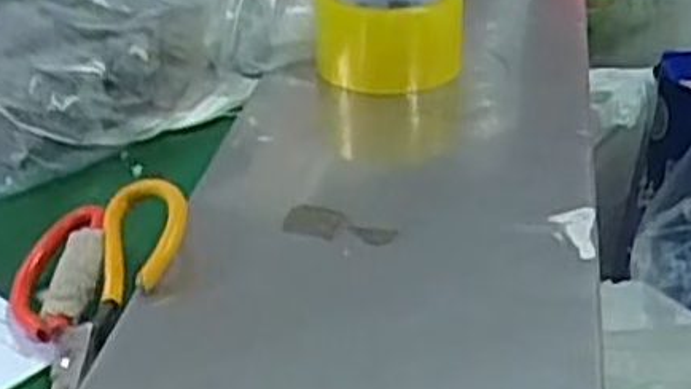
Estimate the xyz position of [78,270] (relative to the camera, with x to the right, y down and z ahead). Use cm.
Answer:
(-13.9, 4.0, 56.6)

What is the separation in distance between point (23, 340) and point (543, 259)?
0.278 meters

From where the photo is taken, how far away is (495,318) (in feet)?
1.740

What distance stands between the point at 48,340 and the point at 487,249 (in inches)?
9.24

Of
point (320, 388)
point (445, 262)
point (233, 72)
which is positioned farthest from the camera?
point (233, 72)

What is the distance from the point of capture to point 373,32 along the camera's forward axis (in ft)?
2.432

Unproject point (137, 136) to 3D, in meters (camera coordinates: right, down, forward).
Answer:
(-0.144, -0.040, 0.754)

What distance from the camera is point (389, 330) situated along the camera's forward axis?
1.715 feet

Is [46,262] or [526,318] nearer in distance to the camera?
[526,318]

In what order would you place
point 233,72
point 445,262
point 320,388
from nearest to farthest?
1. point 320,388
2. point 445,262
3. point 233,72

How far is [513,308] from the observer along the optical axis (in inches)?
21.05

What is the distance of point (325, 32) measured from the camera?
2.477 feet

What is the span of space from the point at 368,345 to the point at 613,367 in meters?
0.222

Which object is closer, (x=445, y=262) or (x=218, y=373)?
(x=218, y=373)

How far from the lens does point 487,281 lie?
1.809ft

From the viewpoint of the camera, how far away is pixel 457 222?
60.5 cm

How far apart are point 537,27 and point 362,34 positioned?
289 mm

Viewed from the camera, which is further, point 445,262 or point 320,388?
point 445,262

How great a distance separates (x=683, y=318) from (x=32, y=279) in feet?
1.648

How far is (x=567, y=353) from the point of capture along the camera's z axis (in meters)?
0.504

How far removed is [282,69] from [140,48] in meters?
0.109

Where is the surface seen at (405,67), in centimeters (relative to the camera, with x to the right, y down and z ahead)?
(4.4, -9.1, 77.0)

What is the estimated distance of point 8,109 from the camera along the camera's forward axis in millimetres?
706
